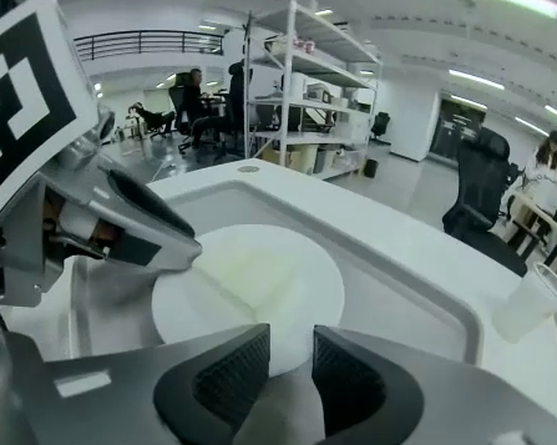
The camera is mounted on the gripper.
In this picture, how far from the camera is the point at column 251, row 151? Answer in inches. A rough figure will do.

Estimated at 77 in.

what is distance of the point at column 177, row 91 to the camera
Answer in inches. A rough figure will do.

Around 92 in.

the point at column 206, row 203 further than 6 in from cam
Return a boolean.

True

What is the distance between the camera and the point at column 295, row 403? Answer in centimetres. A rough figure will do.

Around 7 cm.

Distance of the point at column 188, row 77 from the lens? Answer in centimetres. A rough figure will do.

222 cm from the camera.

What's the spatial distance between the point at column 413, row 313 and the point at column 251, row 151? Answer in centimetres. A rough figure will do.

Estimated: 207 cm.

